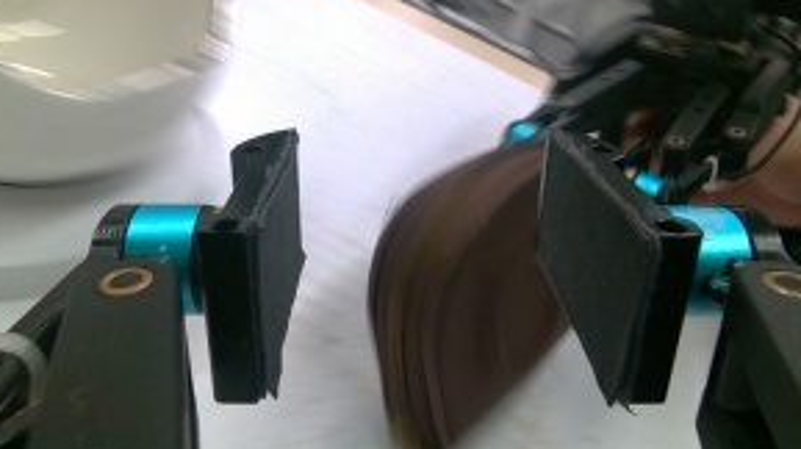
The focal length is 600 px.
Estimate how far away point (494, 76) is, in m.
0.506
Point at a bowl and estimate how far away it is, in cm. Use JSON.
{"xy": [6, 1], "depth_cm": 24.8}
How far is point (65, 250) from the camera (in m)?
0.197
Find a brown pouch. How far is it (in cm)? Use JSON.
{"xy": [469, 320], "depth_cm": 18.8}
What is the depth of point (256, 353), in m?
0.083
